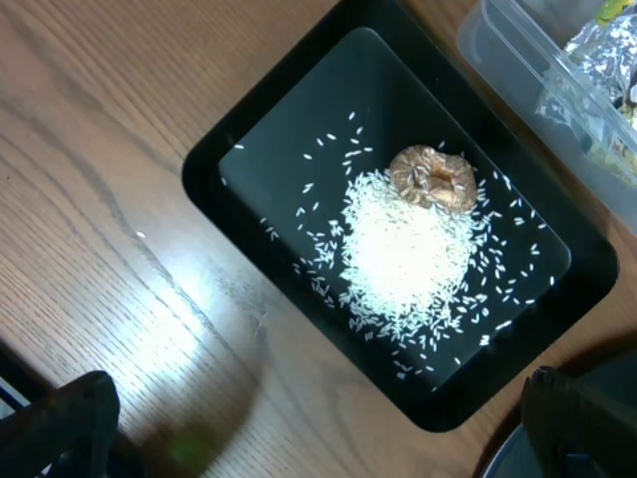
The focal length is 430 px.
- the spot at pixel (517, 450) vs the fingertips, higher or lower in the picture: lower
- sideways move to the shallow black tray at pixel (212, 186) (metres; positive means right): -0.081
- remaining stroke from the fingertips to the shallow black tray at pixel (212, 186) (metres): 0.235
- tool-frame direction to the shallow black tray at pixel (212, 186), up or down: down
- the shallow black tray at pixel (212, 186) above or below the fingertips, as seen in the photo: above
